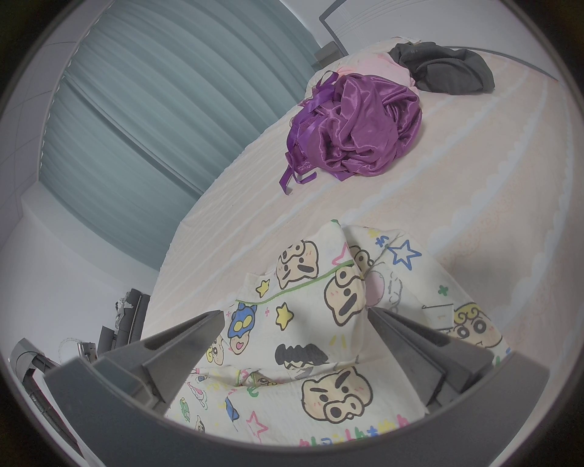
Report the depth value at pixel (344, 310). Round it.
9 cm.
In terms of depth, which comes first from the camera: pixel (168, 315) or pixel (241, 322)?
Pixel (241, 322).
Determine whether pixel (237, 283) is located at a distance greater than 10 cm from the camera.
Yes.
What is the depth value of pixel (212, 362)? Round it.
14 cm.
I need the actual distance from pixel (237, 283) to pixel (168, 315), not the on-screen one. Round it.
38 cm.
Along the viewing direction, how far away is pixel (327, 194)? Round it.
21 cm.
